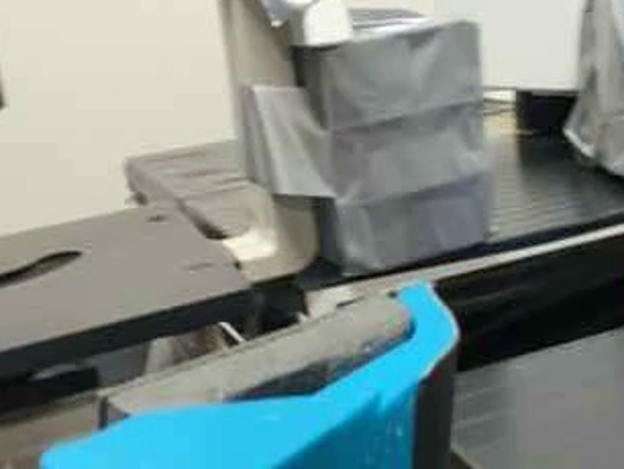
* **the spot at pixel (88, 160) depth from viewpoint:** 1129 mm
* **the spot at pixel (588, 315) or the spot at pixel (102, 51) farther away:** The spot at pixel (102, 51)
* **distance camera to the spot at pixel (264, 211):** 429 mm
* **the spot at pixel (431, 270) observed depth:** 431 mm
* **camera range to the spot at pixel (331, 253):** 428 mm
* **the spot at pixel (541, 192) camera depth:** 525 mm
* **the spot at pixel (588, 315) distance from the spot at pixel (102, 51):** 799 mm
